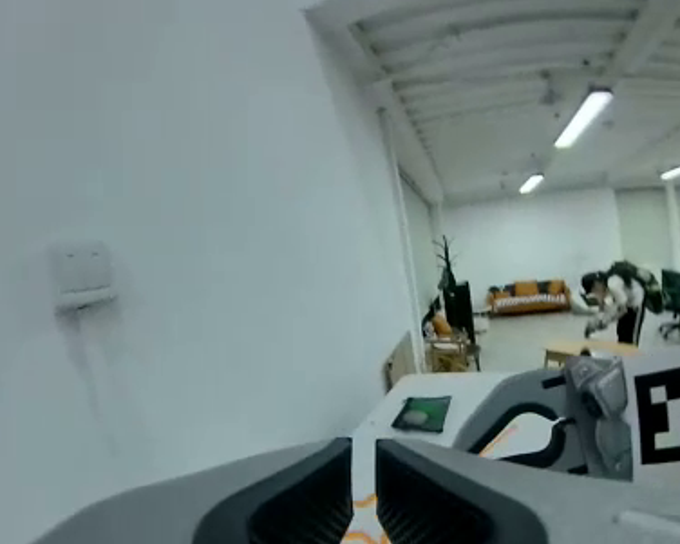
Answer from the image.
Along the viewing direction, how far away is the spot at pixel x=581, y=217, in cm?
437.2 cm.

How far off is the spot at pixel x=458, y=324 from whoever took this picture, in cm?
344.8 cm.

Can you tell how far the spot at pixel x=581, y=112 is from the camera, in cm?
176.5 cm.

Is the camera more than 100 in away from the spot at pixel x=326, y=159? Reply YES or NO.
NO.

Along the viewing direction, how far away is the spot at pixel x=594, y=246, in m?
4.321 m.

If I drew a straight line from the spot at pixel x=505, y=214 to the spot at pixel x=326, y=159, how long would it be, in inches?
201.5 in.

